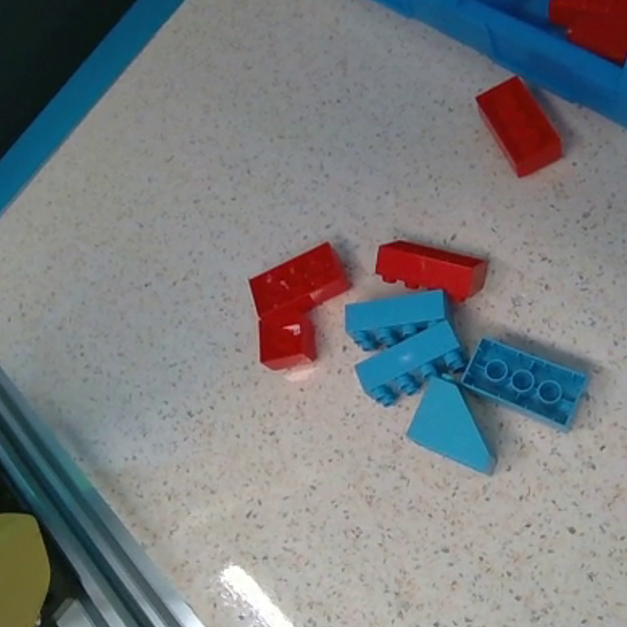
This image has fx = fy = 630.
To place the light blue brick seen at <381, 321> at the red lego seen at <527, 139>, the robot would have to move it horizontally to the right in the image.
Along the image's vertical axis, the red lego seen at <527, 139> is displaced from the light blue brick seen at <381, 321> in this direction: up.
